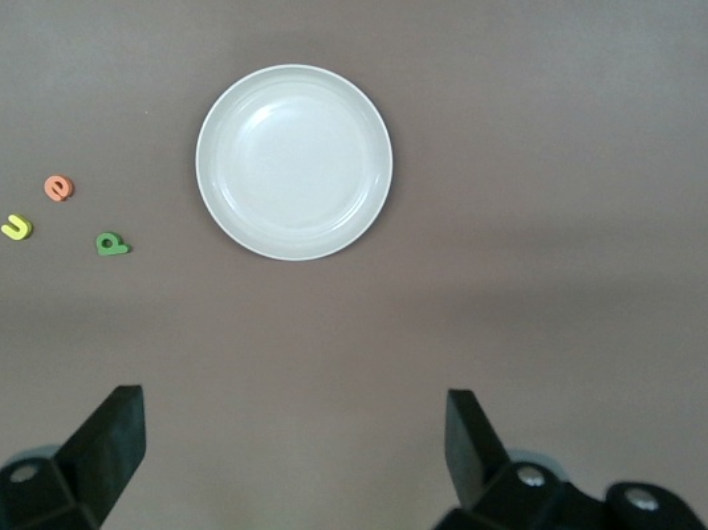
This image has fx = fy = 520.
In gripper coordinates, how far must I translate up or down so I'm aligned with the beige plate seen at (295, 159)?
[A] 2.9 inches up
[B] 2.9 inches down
[A] 2.9 inches up
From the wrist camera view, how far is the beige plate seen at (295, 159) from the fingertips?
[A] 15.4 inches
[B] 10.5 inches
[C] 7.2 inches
[A] 15.4 inches
